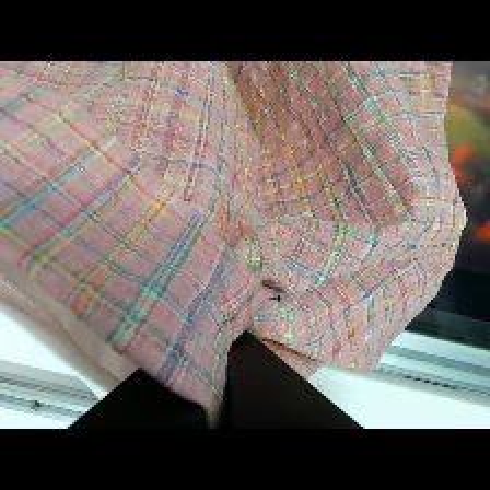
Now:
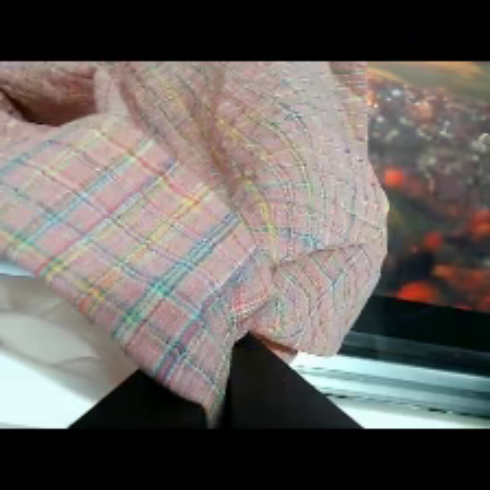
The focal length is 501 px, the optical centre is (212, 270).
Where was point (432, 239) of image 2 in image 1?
out of view
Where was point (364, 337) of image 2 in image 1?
[445, 316]
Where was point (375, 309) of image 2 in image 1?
[463, 284]
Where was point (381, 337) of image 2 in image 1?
[467, 317]
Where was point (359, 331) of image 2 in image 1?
[441, 308]
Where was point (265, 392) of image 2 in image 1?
on the gripper
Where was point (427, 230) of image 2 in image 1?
out of view
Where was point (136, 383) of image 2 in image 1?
on the gripper
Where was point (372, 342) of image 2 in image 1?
[455, 321]
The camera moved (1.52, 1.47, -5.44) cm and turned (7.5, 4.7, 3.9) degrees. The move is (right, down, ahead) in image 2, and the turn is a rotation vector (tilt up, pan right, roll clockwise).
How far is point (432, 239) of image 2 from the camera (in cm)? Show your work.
Same point in image 1: out of view, so can't triangulate
Depth by eye: about 42.5 cm
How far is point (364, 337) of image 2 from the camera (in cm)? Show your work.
Same point in image 1: (445, 316)
Lens distortion: small
Corrected for the turn = (445, 316) rotated by (-7.5, -4.7, -3.9) degrees = (405, 366)
Shift in x = 405 - 364 = 41 px
Pixels from centre = 405 - 212 = 193 px
Depth = (focal length * move right - pixels from centre * move ahead) / shift = (501 * 1.52 - 193 * (-5.44)) / 41 = (761.52 - (-1049.92)) / 41 = 1811.44 / 41 = 44.2 cm
